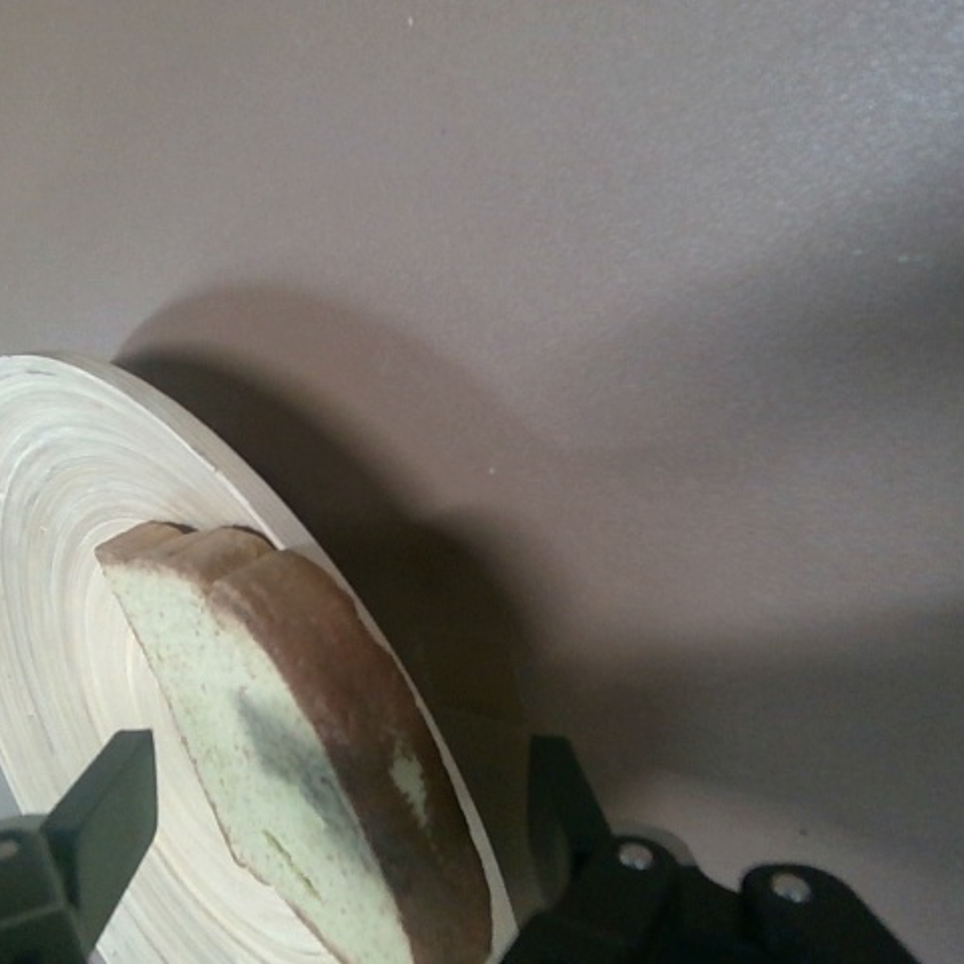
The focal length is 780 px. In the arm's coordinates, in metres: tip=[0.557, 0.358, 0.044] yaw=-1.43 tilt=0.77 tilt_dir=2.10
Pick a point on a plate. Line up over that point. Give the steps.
Plate: pixel (33, 523)
Going straight down, the gripper lands at: (347, 768)
Offset right in the image ≈ -0.188 m
Offset up in the image ≈ -0.006 m (measured parallel to the ground, though from here the point appears above the landing spot)
Image right, in the arm's axes = (cos(yaw), sin(yaw)) = (cos(-1.43), sin(-1.43)) = (0.140, -0.990)
Image up, in the arm's axes = (-sin(yaw), cos(yaw)) = (0.990, 0.140)
Move = offset right × image right + offset up × image up = -0.188 × (0.140, -0.990) + (-0.006) × (0.990, 0.140) = (-0.032, 0.185) m
Goal = tip + move = (0.557, 0.358) + (-0.032, 0.185) = (0.525, 0.543) m
Distance to move = √((-0.032)² + 0.185²) = 0.188 m
Lined up to begin with (within 0.02 m)? 0.188 ≥ 0.02, so no
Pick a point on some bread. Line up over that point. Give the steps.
Bread: pixel (294, 744)
Going straight down, the gripper lands at: (347, 768)
Offset right in the image ≈ -0.005 m
Offset up in the image ≈ 0.011 m
Image right, in the arm's axes = (cos(yaw), sin(yaw)) = (cos(-1.43), sin(-1.43)) = (0.140, -0.990)
Image up, in the arm's axes = (-sin(yaw), cos(yaw)) = (0.990, 0.140)
Move = offset right × image right + offset up × image up = -0.005 × (0.140, -0.990) + 0.011 × (0.990, 0.140) = (0.010, 0.006) m
Goal = tip + move = (0.557, 0.358) + (0.010, 0.006) = (0.567, 0.364) m
Distance to move = √(0.010² + 0.006²) = 0.012 m
Lined up to begin with (within 0.02 m)? 0.012 < 0.02, so yes
